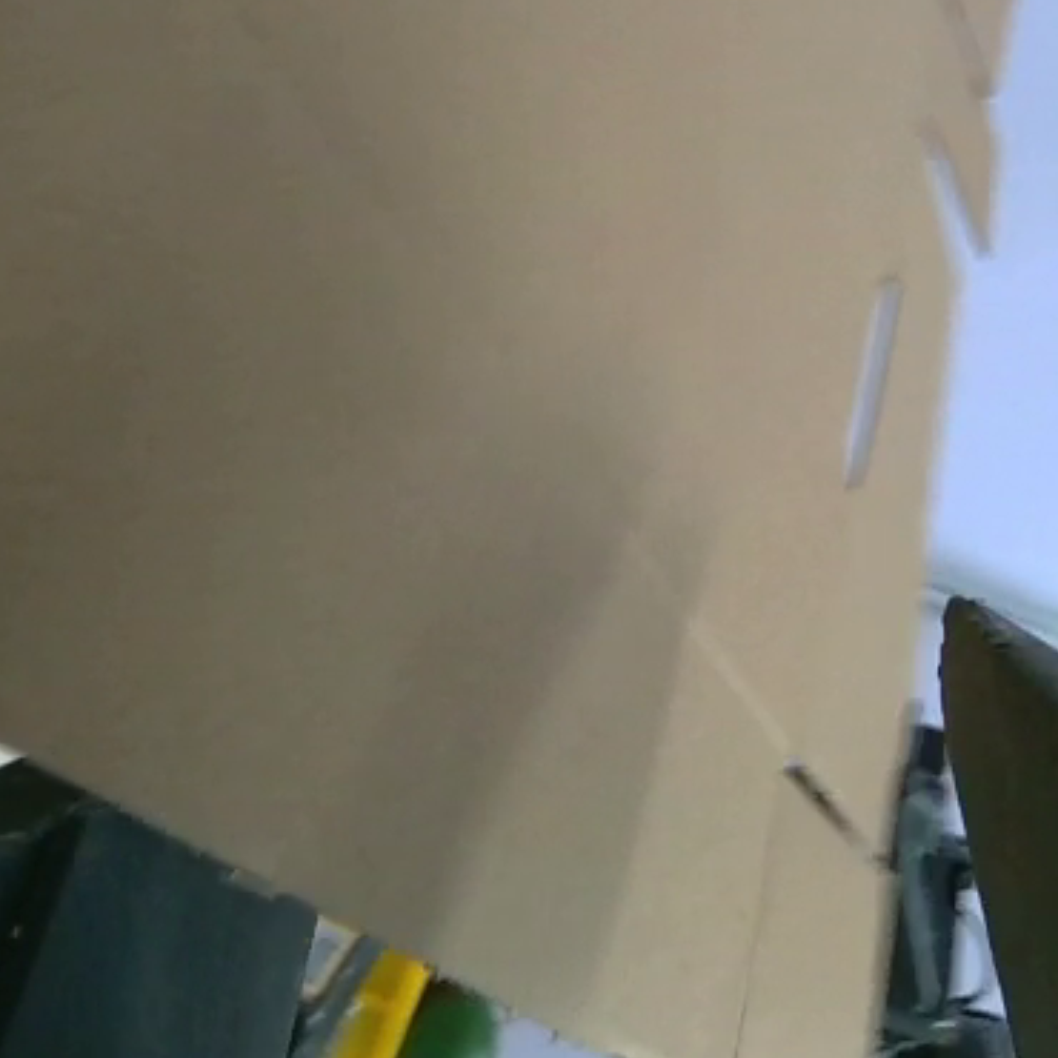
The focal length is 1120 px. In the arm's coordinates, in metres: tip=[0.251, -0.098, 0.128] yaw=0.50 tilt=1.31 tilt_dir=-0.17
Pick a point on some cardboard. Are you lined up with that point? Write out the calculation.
Cardboard: at (456, 473)
Where the gripper would land, going straight down: (645, 626)
Error right in the picture ≈ 0.011 m (measured in the arm's xy plane; from this camera angle, the point appears left of the landing spot)
Error up in the picture ≈ 0.032 m
Picture right, in the arm's axes = (cos(yaw), sin(yaw)) = (cos(0.50), sin(0.50)) = (0.878, 0.479)
Picture up, in the arm's axes = (-sin(yaw), cos(yaw)) = (-0.479, 0.878)
Move = error right × picture right + error up × picture up = 0.011 × (0.878, 0.479) + 0.032 × (-0.479, 0.878) = (-0.006, 0.033) m
New position = tip + move = (0.251, -0.098) + (-0.006, 0.033) = (0.245, -0.065) m
Distance to move = √((-0.006)² + 0.033²) = 0.034 m
Lined up (within 0.02 m)? 0.034 ≥ 0.02, so no
